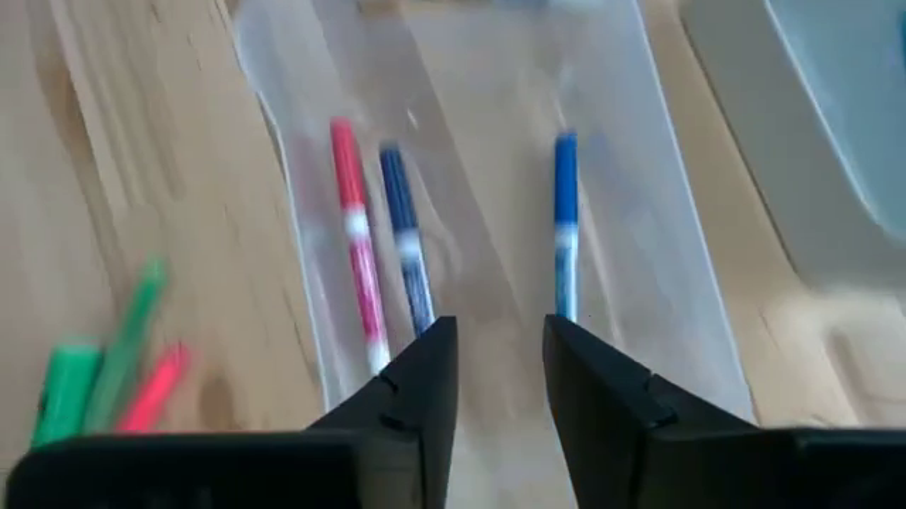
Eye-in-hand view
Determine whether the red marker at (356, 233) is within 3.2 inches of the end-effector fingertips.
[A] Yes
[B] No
B
